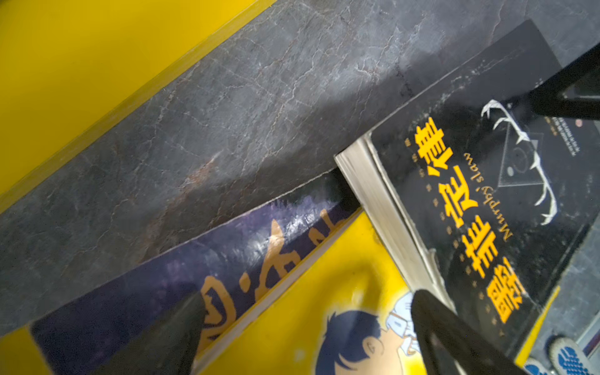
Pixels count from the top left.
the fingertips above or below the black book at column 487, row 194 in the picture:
below
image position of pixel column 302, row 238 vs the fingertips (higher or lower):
higher
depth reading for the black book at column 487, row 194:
0.127 metres
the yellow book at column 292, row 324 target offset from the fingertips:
left 0.004 metres, then down 0.007 metres, then back 0.003 metres
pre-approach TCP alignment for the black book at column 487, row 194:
right 0.112 metres, then up 0.026 metres
